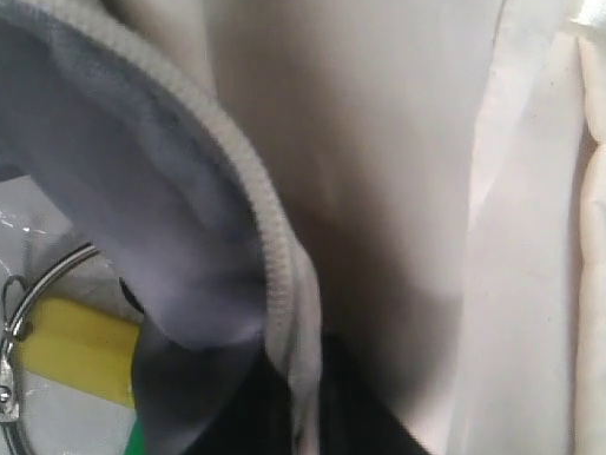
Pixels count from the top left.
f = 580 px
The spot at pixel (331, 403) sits 8.9 cm from the camera.
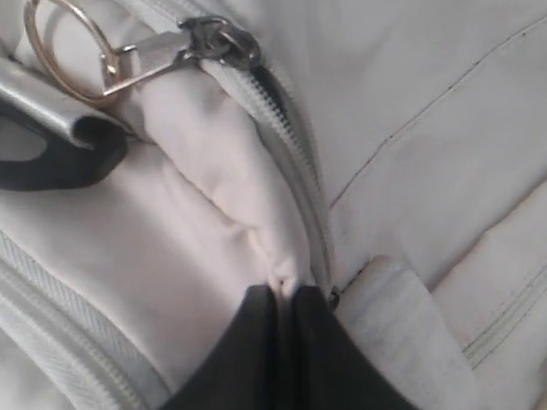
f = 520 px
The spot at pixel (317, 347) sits 8.9 cm from the camera.
